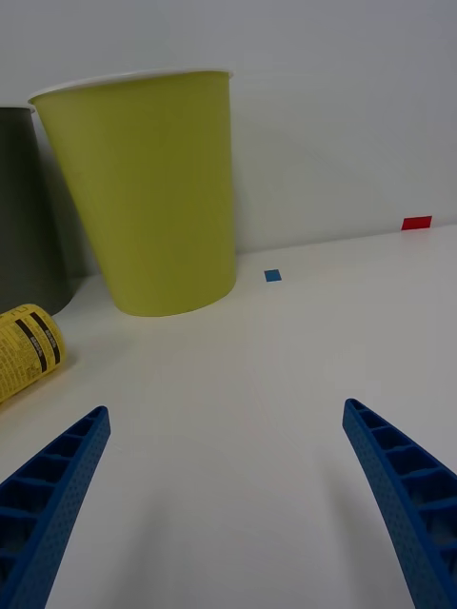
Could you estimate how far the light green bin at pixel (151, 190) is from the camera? 13.8 inches
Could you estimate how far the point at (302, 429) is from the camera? 9.5 inches
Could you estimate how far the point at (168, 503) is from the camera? 8.1 inches
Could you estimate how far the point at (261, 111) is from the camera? 19.2 inches
